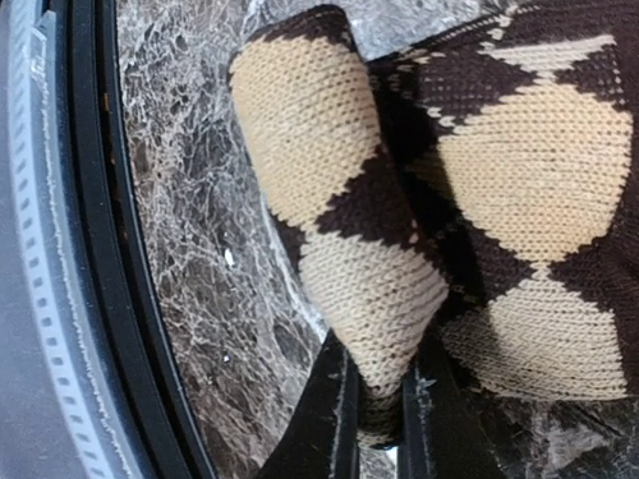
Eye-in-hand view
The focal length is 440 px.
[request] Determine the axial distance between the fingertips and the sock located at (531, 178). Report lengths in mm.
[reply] 13
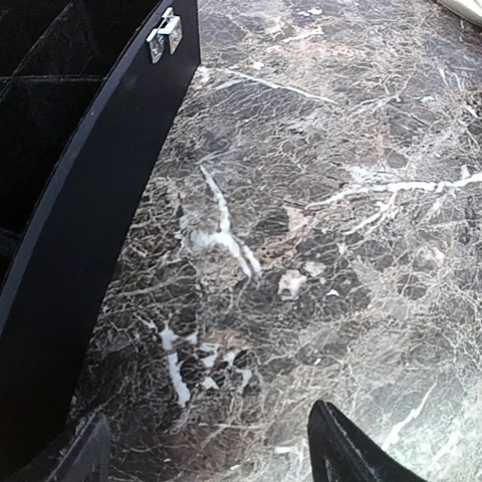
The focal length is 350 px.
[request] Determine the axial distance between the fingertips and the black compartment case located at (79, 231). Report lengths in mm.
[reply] 58
